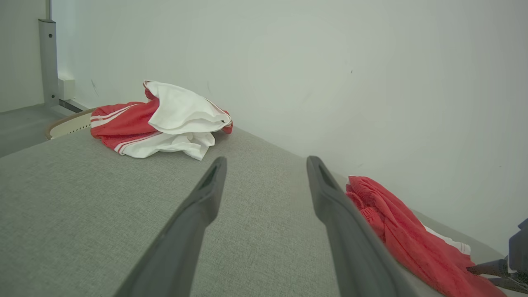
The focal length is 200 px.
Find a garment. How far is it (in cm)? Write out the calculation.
Pixel: (169, 124)
Edges: (160, 151), (162, 83)
Span in pixels = sqrt((162 - 160)^2 + (151 - 83)^2) = 68 px
True span: about 11.1 cm
Distance = focal length * true span / span in pixels = 200 * 11.1 / 68 = 32.6 cm
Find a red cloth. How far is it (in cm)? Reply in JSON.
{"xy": [433, 259], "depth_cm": 28.2}
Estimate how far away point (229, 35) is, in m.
0.618
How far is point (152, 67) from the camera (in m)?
0.708
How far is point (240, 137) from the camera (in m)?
0.463
